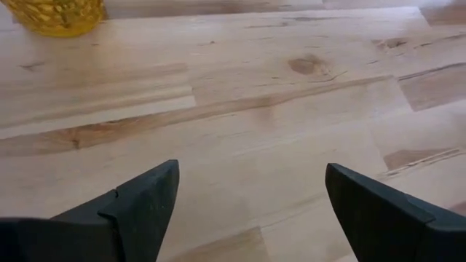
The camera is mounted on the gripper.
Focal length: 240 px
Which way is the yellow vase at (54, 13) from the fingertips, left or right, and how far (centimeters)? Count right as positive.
-13.1

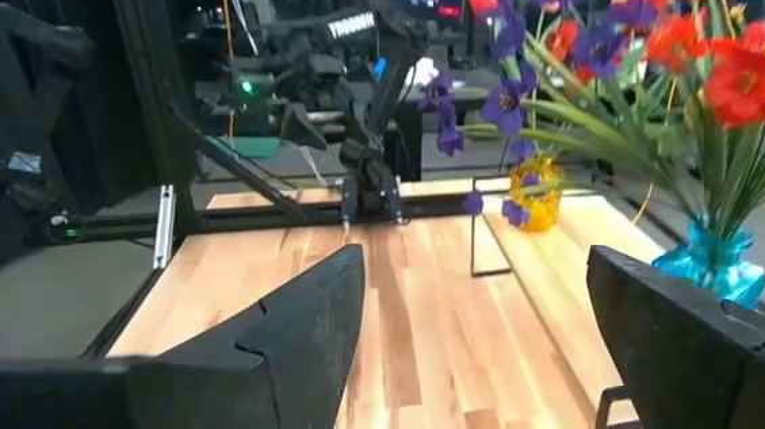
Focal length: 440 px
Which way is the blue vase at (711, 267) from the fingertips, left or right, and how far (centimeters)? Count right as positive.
+20.0

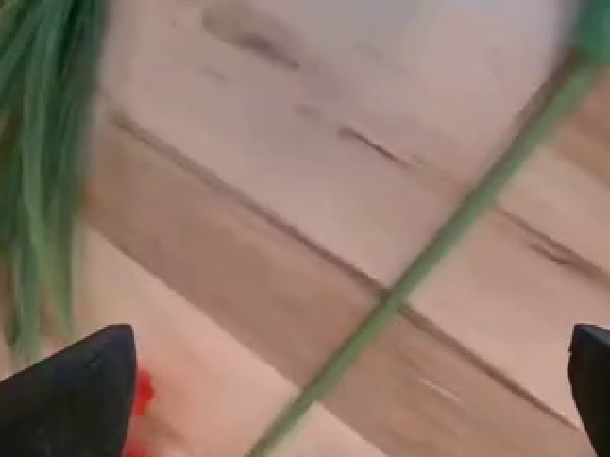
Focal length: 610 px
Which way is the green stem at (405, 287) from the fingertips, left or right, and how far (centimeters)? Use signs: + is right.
+1.7

